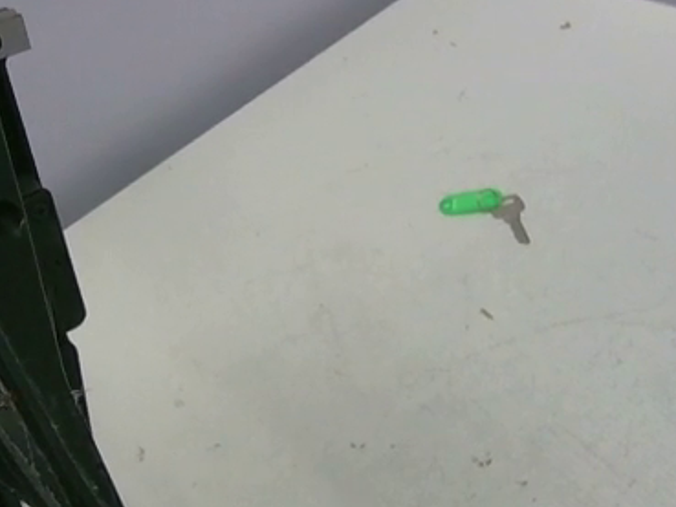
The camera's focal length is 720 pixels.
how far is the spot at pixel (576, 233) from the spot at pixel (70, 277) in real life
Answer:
0.40 metres
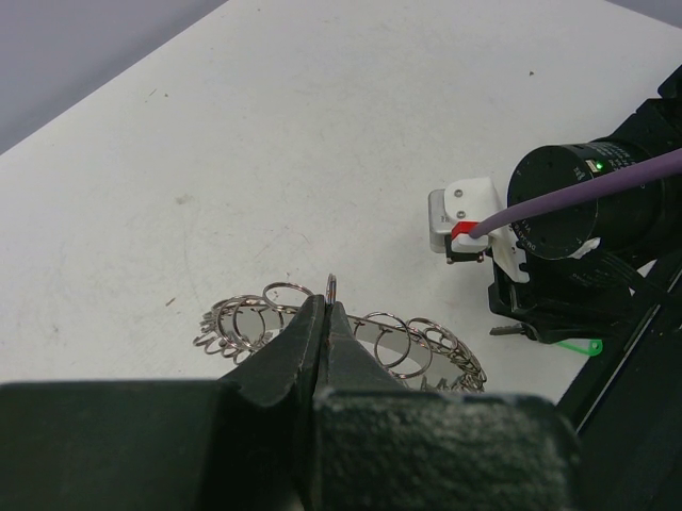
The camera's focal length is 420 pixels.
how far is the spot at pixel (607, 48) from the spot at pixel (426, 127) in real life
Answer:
0.28 metres
